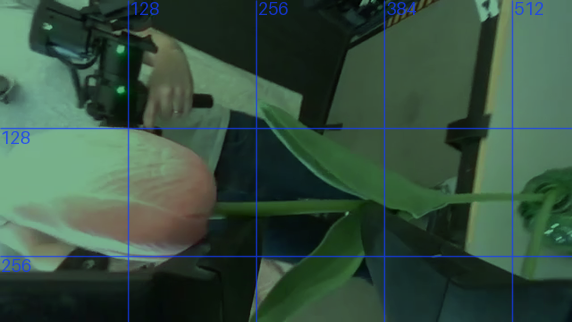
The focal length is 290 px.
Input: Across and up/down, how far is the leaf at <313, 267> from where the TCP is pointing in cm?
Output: 0.1 cm left and 2.0 cm down
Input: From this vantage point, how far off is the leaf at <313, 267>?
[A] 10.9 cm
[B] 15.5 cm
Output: [A]
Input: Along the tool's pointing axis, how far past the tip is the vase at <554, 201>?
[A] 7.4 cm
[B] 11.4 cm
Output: [A]
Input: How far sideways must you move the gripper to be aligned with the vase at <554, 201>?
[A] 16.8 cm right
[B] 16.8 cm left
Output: [A]
